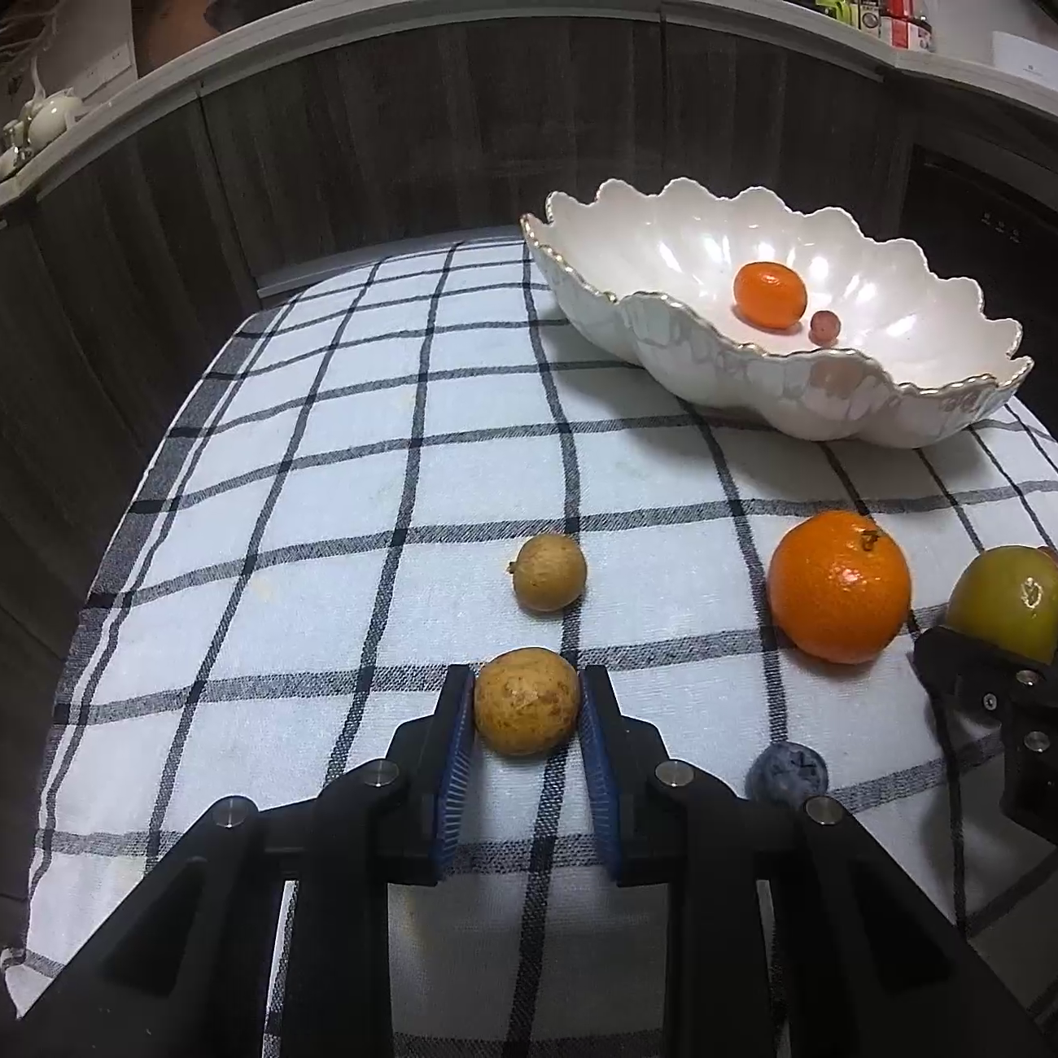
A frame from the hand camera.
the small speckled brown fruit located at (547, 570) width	0.022 meters.
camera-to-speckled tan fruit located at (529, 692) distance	0.107 meters.
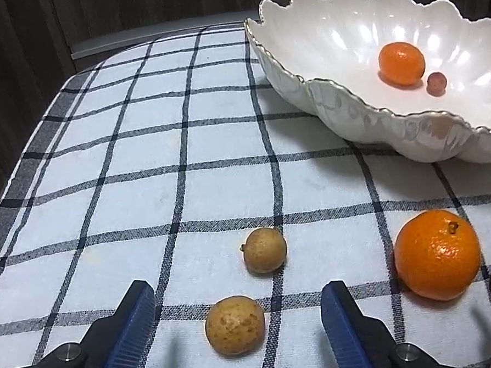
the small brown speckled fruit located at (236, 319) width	0.026 meters.
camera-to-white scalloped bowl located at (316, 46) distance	0.316 meters.
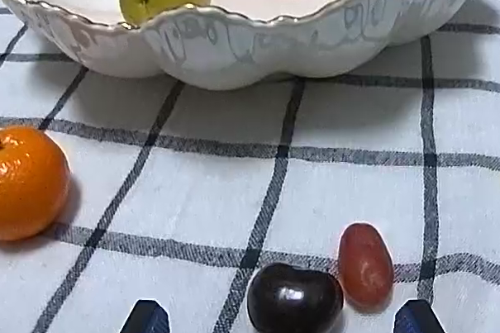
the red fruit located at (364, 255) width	0.018 meters.
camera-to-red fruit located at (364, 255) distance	0.162 meters.
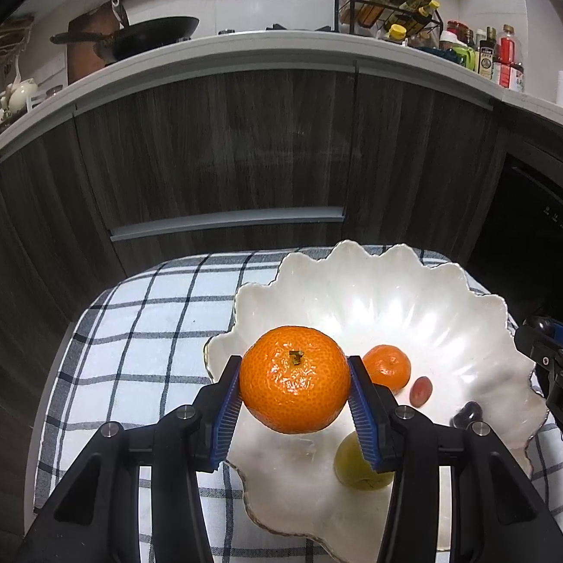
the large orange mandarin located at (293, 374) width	0.042 meters.
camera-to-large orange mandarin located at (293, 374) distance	0.091 meters.
